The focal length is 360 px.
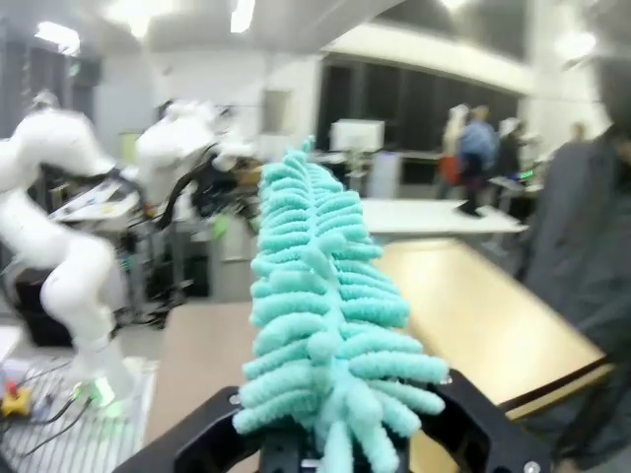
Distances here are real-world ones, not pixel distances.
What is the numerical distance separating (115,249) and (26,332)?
0.907 m

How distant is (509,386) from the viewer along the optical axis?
0.891ft

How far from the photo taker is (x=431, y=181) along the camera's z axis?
6.921 meters

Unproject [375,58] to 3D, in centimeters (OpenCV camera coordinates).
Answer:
(110.2, -344.4, 590.8)

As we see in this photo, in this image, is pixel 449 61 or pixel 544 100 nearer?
pixel 544 100

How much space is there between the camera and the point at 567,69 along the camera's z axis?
4180 mm

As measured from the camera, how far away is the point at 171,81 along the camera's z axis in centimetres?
493.0

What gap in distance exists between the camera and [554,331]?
0.348 m

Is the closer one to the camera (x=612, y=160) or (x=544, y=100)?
(x=612, y=160)

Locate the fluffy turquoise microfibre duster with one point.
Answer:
[325,324]

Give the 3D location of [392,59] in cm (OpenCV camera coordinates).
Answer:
(141.1, -337.8, 578.8)

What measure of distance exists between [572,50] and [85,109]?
757.1 cm

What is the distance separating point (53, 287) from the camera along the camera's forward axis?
59.3 centimetres

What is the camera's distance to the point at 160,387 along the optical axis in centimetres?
68.7

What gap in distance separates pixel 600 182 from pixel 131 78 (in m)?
5.854

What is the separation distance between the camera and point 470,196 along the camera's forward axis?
7.216ft

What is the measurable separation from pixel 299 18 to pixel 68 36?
3058mm

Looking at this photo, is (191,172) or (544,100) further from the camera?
(544,100)
